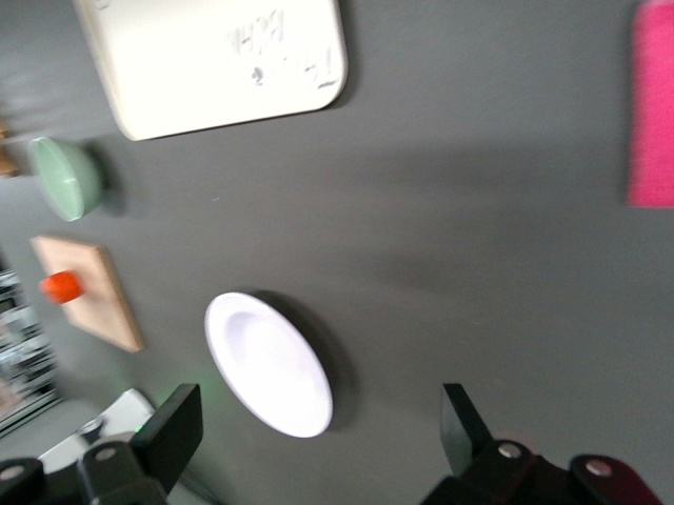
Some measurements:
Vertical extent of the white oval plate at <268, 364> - 1.4 inches
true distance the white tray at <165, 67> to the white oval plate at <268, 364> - 15.6 inches
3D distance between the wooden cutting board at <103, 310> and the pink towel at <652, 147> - 38.3 inches
